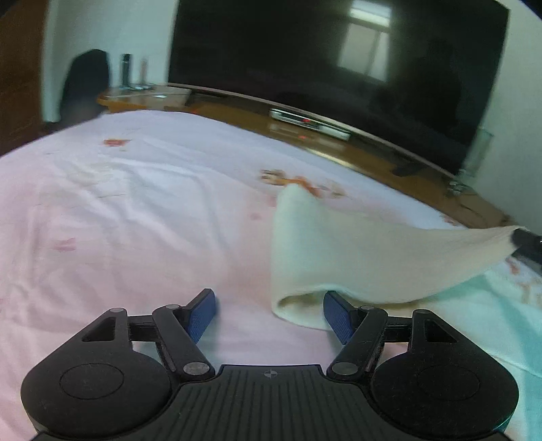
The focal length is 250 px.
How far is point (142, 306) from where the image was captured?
13.4 cm

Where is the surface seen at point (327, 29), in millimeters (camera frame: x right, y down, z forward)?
(174, -637, 568)

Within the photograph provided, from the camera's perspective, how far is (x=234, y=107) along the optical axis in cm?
87.4

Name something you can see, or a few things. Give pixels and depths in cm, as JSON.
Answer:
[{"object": "pink bedsheet", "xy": [136, 221], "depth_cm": 18.2}, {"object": "television", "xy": [322, 57], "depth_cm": 63.2}]

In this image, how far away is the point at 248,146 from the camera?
0.338m

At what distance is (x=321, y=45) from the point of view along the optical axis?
0.610 metres

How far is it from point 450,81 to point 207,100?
35.05 inches

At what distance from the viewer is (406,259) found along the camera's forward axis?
0.198m

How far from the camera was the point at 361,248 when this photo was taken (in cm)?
19.7

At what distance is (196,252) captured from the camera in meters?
0.173

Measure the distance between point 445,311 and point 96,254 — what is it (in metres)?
0.278

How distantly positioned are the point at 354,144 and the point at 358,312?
79.6cm

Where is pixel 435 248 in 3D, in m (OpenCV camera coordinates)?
(0.164, 0.011, 0.212)

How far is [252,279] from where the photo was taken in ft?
0.547

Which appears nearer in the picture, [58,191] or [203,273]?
[203,273]

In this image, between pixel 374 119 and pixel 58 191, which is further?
pixel 374 119

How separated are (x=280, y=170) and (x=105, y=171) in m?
0.204

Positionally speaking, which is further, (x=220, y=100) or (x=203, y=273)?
(x=220, y=100)
